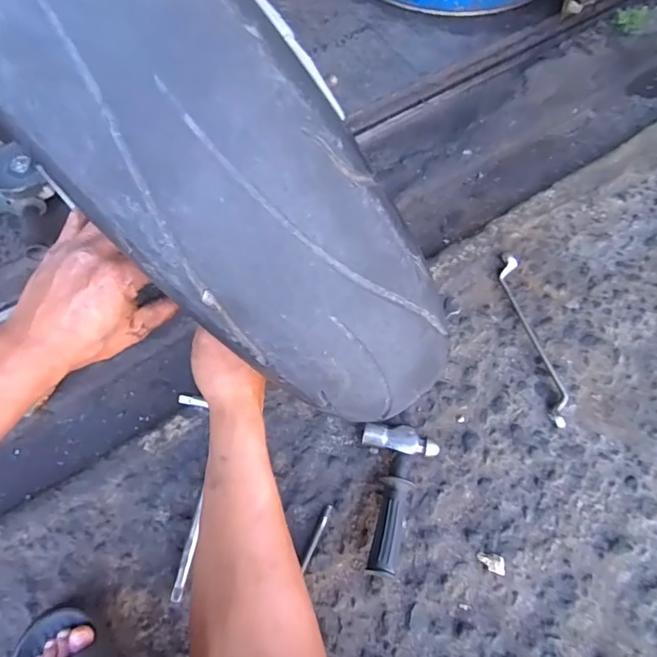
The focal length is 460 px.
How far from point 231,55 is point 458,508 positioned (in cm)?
60.2

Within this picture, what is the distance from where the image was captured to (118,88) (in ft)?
0.630

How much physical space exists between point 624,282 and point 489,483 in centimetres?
40.8

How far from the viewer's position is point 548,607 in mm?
580

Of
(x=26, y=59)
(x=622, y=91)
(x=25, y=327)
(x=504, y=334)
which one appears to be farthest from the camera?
(x=622, y=91)

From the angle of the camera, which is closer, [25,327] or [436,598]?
[25,327]

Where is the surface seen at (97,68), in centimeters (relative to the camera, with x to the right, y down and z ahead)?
(-9.6, -10.8, 19.0)

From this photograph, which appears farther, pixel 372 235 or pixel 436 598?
pixel 436 598

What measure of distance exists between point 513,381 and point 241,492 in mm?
490

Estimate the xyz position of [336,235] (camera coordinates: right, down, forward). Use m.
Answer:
(0.004, -0.047, 0.232)

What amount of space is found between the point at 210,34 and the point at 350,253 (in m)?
0.115

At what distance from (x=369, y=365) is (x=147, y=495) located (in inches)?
19.04

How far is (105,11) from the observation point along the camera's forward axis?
0.186 m

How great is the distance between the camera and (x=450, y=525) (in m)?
0.618

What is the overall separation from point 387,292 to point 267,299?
73 mm

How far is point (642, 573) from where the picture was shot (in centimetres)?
59.4

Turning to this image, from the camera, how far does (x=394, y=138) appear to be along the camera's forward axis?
88.0 centimetres

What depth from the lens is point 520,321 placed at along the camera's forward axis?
725mm

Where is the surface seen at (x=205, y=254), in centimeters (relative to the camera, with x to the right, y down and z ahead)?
(-5.9, -3.5, 21.8)

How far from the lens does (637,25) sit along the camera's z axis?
100.1cm

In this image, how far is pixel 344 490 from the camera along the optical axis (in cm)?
63.2

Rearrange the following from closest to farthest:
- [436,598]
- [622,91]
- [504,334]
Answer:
1. [436,598]
2. [504,334]
3. [622,91]

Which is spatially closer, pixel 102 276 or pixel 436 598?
pixel 102 276
